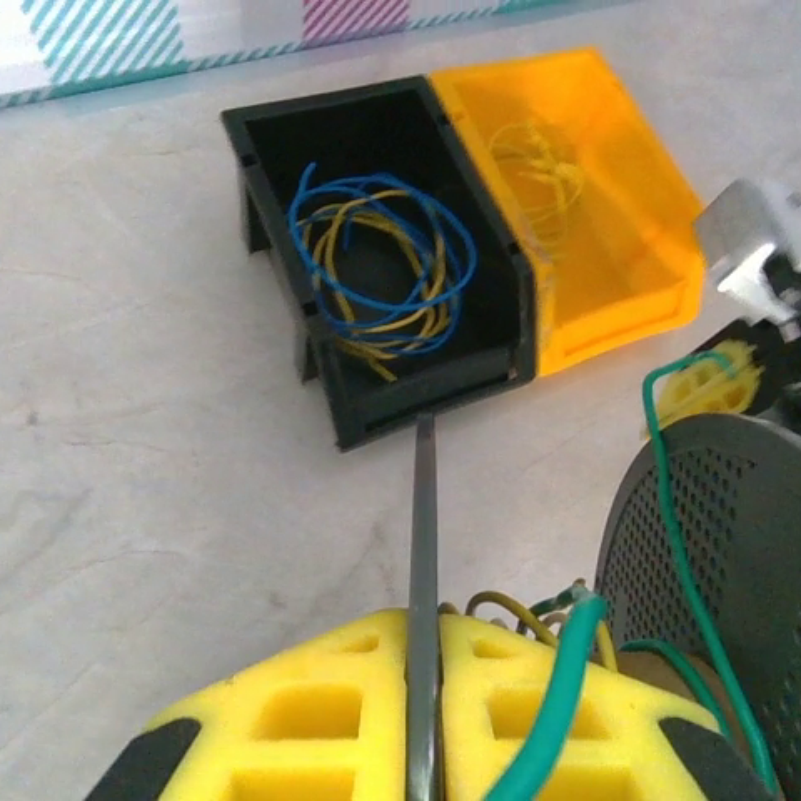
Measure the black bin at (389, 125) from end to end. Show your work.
Actual span ≈ 18.1 cm
Opposite edges: (324, 94), (449, 406)
Span in pixels = √((449 − 324)² + (406 − 94)²) = 336 px
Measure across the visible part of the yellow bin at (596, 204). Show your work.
Actual span ≈ 18.4 cm
Opposite edges: (534, 57), (637, 339)
Span in pixels = √((637 − 534)² + (339 − 57)²) = 300 px
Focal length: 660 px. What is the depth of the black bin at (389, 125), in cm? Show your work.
Depth = focal length × actual span / span in pixels = 660 × 18.1 / 336 = 35.6 cm
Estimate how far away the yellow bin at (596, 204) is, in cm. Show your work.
Depth = focal length × actual span / span in pixels = 660 × 18.4 / 300 = 40.5 cm
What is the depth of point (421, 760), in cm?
6.0
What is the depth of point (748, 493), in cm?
12.7
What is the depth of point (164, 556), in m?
0.326
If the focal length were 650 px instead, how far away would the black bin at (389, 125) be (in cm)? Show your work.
Depth = focal length × actual span / span in pixels = 650 × 18.1 / 336 = 35.0 cm
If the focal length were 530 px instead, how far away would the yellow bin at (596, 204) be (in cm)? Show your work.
Depth = focal length × actual span / span in pixels = 530 × 18.4 / 300 = 32.5 cm
